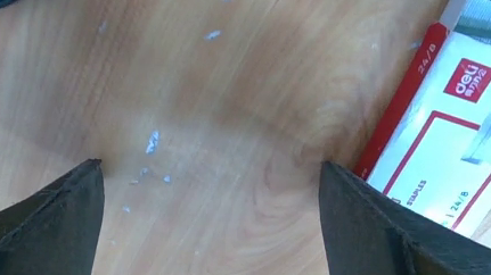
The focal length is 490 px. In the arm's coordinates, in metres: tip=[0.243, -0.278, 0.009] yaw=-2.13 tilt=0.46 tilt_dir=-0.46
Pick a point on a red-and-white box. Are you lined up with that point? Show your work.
Red-and-white box: pixel (479, 100)
Where the gripper would land: (210, 167)
Offset right in the picture ~ 0.069 m
Offset up in the picture ~ 0.030 m
Picture right, in the arm's axes = (cos(yaw), sin(yaw)) = (cos(-2.13), sin(-2.13)) = (-0.531, -0.848)
Picture up, in the arm's axes = (-sin(yaw), cos(yaw)) = (0.848, -0.531)
Move = offset right * picture right + offset up * picture up = 0.069 * (-0.531, -0.848) + 0.030 * (0.848, -0.531) = (-0.011, -0.074) m
Goal = tip + move = (0.243, -0.278) + (-0.011, -0.074) = (0.232, -0.352) m
Length of the move = sqrt((-0.011)**2 + (-0.074)**2) = 0.075 m
Lined up (within 0.02 m)? 0.075 >= 0.02, so no
